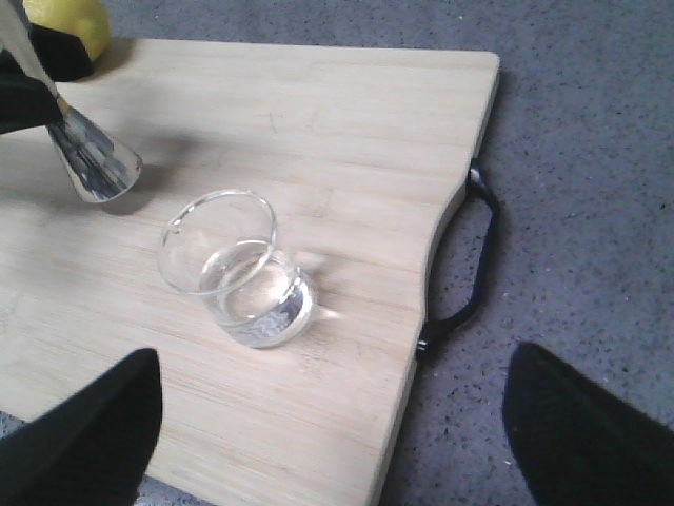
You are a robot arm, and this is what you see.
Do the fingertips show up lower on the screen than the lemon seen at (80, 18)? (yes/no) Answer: yes
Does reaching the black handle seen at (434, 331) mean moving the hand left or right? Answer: right
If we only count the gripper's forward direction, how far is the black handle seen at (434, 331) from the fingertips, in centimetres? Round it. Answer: 10cm
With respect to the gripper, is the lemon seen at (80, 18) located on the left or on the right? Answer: left
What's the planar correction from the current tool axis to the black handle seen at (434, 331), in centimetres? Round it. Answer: right 4cm, then down 4cm
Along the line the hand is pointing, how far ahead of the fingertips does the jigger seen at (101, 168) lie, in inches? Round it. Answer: 7in
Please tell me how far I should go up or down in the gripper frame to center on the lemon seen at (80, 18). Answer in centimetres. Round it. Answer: up 9cm
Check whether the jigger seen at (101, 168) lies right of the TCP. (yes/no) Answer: no
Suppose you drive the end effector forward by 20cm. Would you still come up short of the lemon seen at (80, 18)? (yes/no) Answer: yes
